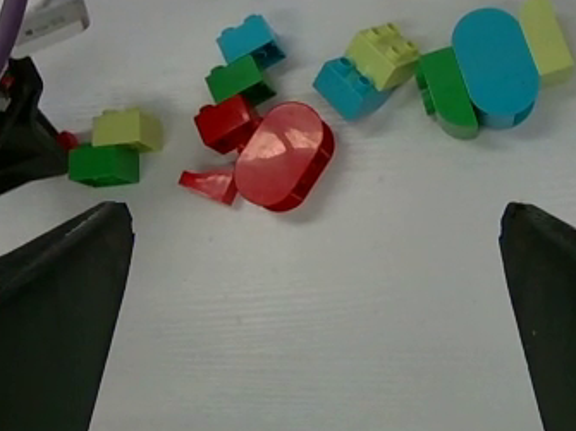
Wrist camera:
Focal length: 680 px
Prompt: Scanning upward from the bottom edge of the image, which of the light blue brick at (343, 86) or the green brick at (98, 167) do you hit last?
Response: The light blue brick

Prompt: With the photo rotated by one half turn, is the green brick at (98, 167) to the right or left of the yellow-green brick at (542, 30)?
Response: Right

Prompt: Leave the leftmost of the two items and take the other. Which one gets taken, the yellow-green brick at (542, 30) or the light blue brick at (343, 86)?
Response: The yellow-green brick

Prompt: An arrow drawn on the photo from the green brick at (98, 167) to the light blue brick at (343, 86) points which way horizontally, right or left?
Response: Right

